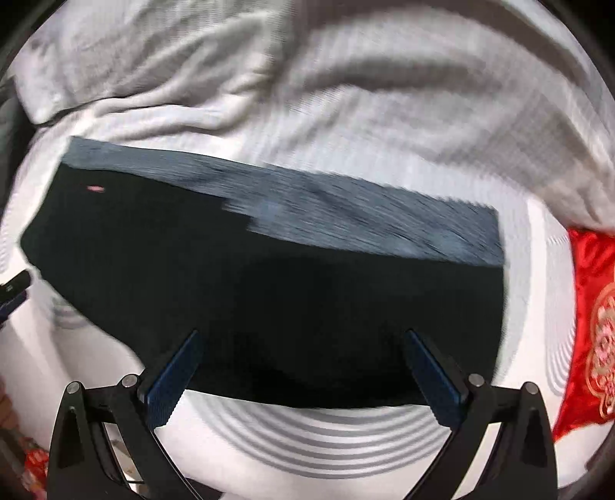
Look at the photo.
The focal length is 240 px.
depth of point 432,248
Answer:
19.5 centimetres
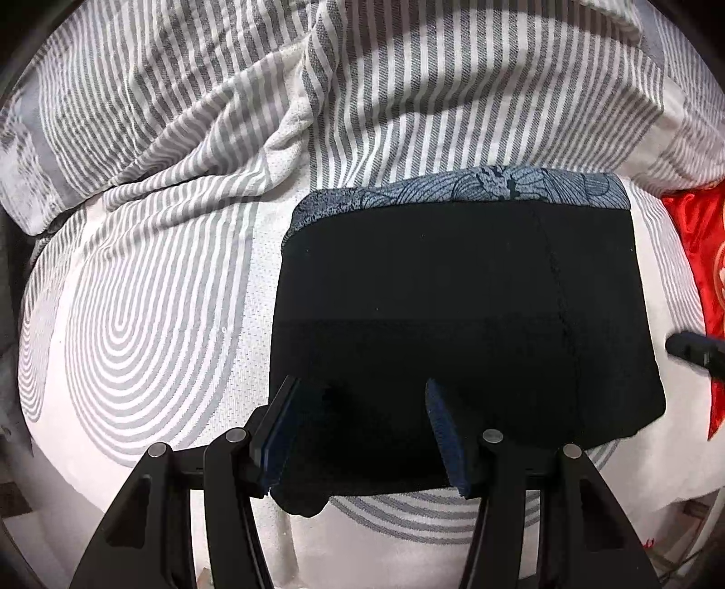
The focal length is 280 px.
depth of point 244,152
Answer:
24.5 centimetres
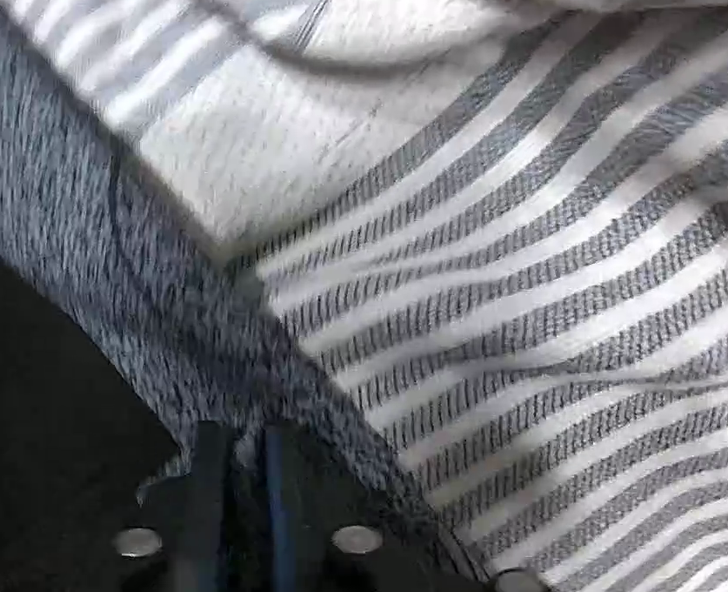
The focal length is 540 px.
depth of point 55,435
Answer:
11.0 centimetres
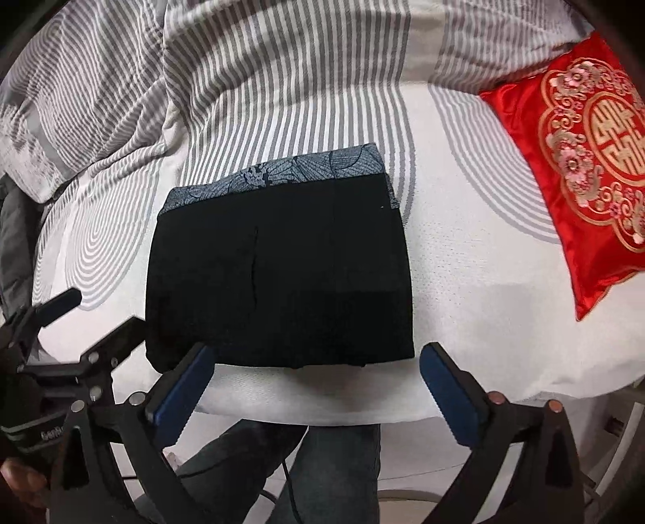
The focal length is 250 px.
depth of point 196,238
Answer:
22.6 centimetres
